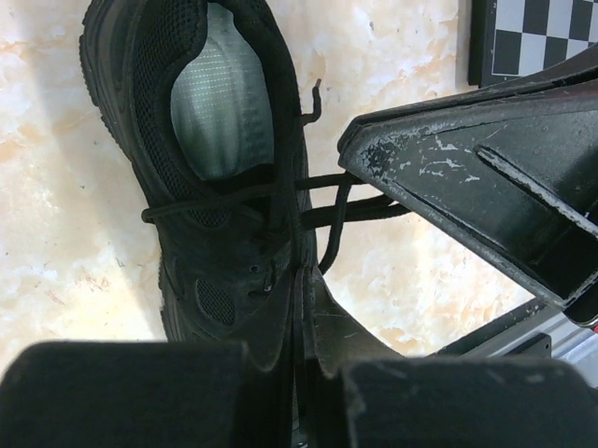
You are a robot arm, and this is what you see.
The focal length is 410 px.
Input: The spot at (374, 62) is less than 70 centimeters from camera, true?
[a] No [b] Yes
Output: [b] Yes
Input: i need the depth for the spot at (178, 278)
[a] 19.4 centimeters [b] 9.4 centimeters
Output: [a] 19.4 centimeters
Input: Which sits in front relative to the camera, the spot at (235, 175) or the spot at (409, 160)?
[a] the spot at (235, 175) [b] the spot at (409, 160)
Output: [b] the spot at (409, 160)
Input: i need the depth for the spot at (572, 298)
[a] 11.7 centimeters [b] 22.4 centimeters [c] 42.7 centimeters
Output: [a] 11.7 centimeters
